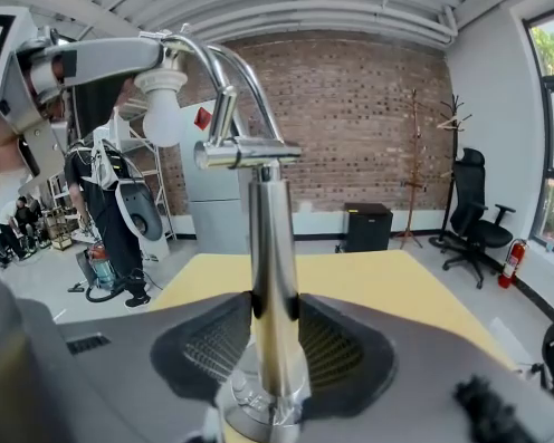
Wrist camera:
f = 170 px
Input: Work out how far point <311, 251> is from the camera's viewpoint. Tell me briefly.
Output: Point <311, 251> has a depth from the camera of 183.4 centimetres.
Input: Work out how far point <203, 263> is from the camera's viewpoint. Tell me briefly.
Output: Point <203, 263> has a depth from the camera of 43.0 centimetres.
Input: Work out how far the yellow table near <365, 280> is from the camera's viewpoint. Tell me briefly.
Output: The yellow table near <365, 280> has a depth from the camera of 34.3 centimetres.
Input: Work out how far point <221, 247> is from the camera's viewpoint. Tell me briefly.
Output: Point <221, 247> has a depth from the camera of 157.3 centimetres.
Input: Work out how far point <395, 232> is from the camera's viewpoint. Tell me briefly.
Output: Point <395, 232> has a depth from the camera of 194.0 centimetres.
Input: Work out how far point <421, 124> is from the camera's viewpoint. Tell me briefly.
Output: Point <421, 124> has a depth from the camera of 142.6 centimetres.
